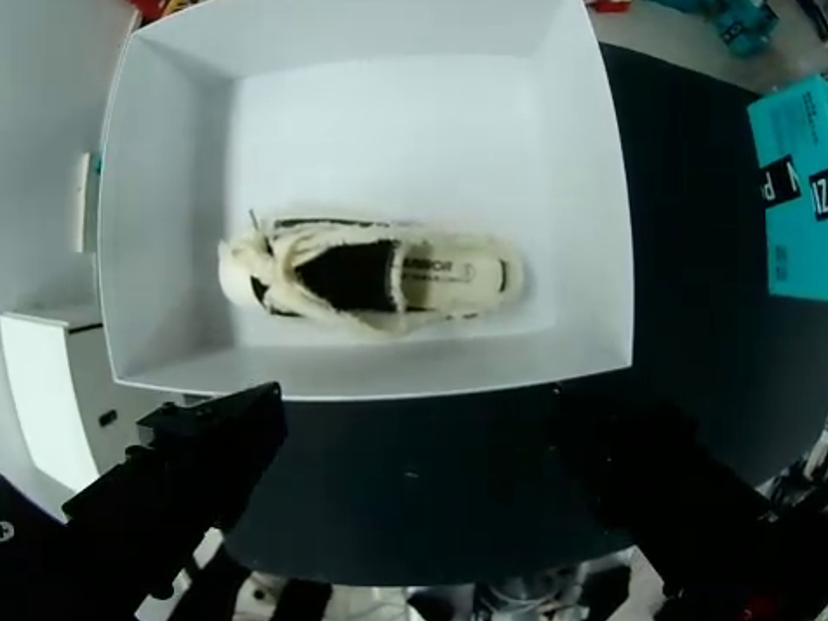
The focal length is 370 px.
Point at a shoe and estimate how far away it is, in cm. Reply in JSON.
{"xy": [381, 279], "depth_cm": 27.8}
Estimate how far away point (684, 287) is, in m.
0.34
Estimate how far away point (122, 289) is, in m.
0.23
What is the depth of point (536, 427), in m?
0.34
